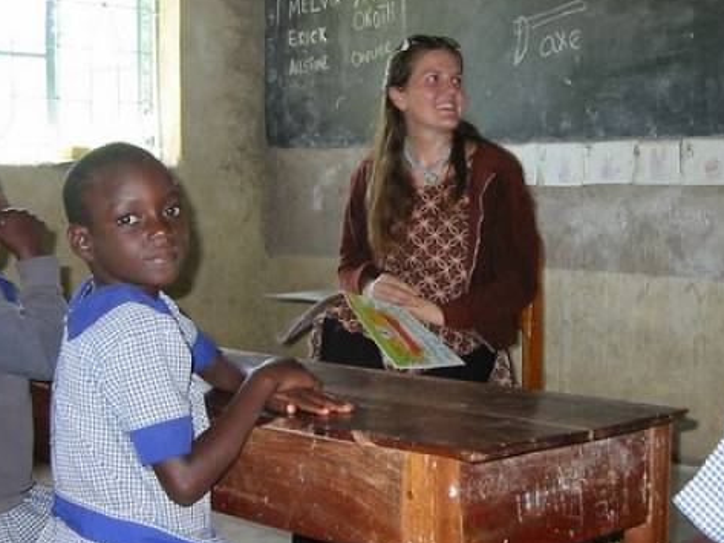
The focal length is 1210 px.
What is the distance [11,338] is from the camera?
1.99 meters

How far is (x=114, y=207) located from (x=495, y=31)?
372 centimetres

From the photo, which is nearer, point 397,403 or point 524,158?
point 397,403

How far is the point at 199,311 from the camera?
20.9 feet

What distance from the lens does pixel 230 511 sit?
6.30 feet

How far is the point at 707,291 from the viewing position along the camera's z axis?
4518 mm

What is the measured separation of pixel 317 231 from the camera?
6.30 metres

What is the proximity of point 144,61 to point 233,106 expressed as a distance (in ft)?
1.67

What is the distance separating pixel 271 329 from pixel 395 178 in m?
3.45

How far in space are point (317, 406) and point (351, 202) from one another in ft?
5.16

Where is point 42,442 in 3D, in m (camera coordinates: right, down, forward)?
(-0.75, 0.40, 2.87)

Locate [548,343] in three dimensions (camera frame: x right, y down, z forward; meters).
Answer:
(0.79, 0.30, 5.10)

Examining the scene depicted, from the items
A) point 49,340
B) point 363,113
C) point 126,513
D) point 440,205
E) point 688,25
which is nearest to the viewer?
point 126,513

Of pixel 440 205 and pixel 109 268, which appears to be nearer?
pixel 109 268

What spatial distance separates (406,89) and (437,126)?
15 centimetres

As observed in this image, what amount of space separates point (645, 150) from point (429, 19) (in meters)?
1.39

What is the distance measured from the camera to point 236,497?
1.89 m

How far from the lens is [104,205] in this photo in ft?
5.83

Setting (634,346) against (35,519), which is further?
(634,346)

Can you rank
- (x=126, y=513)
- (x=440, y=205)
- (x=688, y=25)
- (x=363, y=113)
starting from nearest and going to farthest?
(x=126, y=513) → (x=440, y=205) → (x=688, y=25) → (x=363, y=113)

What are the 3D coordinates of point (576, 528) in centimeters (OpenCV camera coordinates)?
(30, 36, 171)

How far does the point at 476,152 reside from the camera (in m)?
3.17

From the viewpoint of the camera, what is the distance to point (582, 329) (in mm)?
4982
